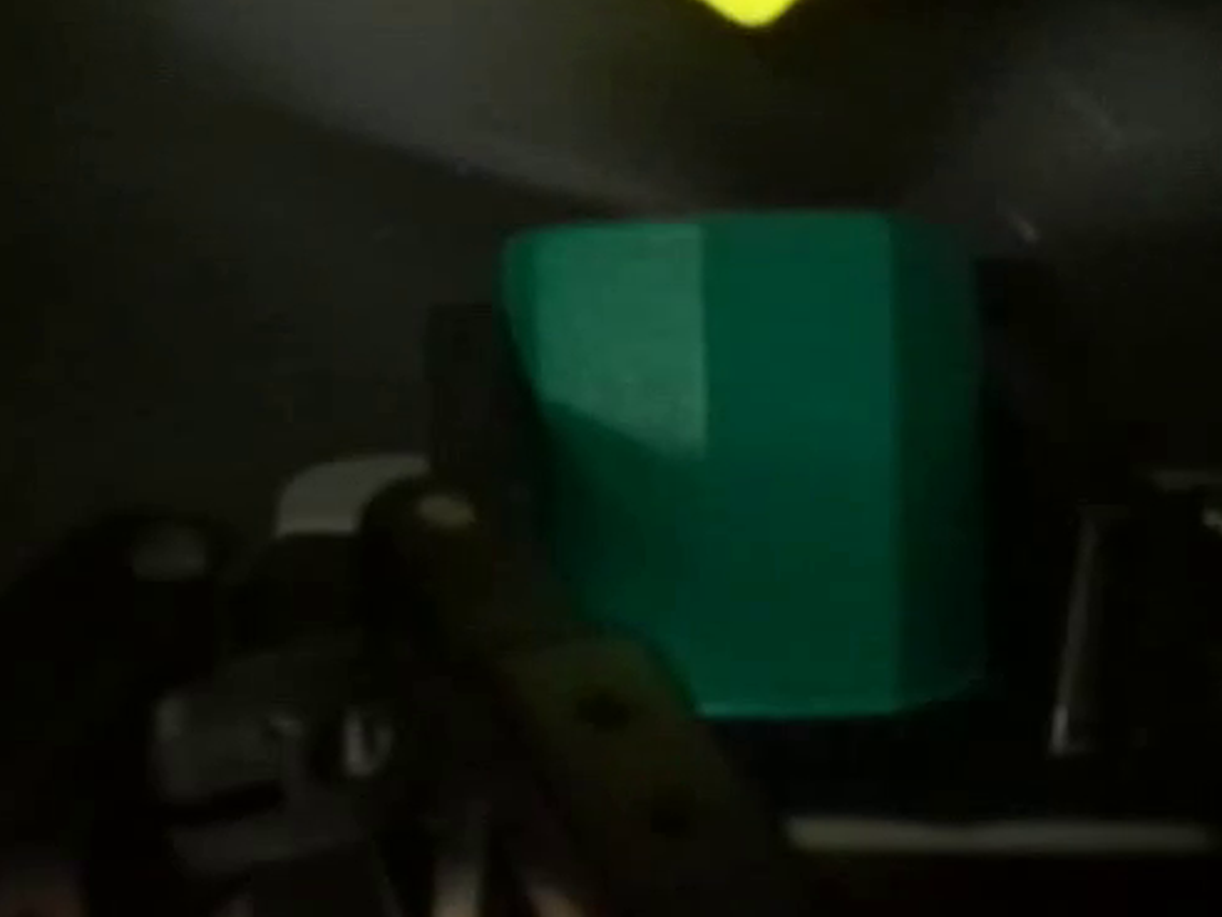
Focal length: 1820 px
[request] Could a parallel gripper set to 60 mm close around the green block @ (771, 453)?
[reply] yes
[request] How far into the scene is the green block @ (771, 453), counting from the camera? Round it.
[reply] 13 cm
